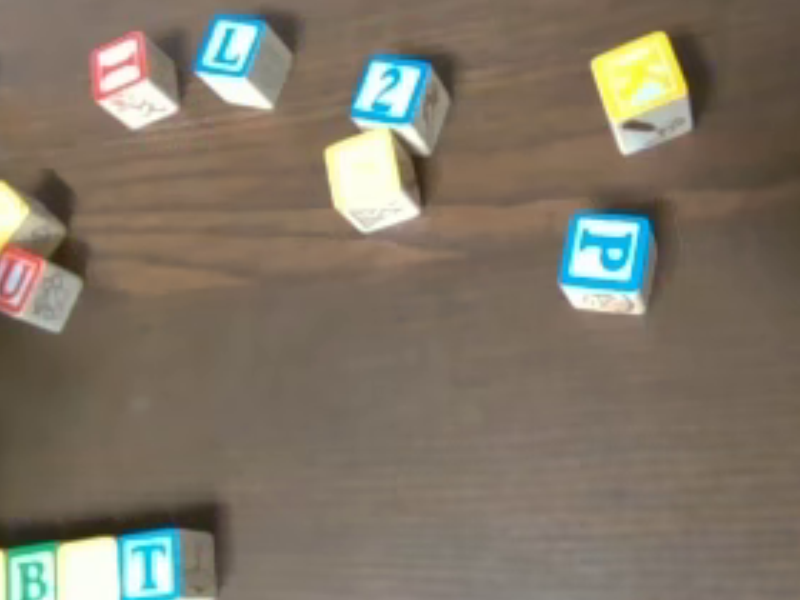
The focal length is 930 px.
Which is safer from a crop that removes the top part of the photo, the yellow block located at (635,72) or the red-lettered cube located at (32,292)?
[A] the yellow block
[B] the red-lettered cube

B

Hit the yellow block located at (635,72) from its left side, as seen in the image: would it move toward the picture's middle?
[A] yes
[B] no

B

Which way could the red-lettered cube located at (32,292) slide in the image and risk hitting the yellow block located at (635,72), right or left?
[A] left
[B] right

B

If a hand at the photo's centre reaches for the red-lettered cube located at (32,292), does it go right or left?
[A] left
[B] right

A

